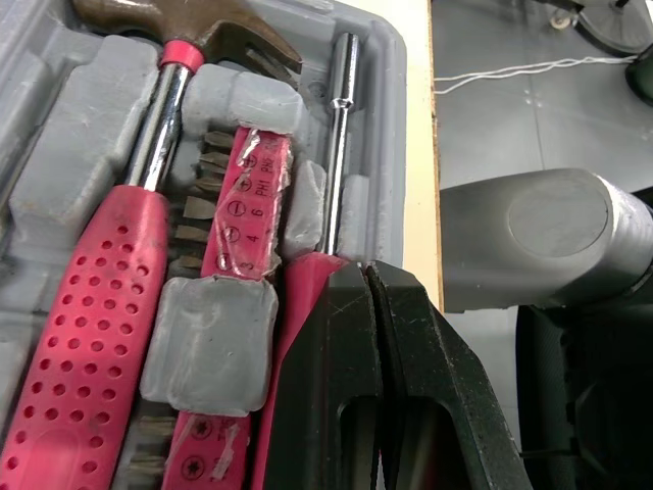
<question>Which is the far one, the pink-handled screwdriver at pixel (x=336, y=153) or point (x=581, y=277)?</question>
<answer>point (x=581, y=277)</answer>
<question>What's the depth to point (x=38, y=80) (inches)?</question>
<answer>4.3 inches</answer>
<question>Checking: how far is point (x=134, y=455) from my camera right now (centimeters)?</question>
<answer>8.6 centimeters</answer>
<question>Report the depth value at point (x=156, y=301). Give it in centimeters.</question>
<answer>10.0 centimeters</answer>
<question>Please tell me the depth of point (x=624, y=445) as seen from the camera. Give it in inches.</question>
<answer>7.8 inches</answer>
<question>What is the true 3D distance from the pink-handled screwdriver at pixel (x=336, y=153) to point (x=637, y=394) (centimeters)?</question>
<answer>20.0 centimeters</answer>
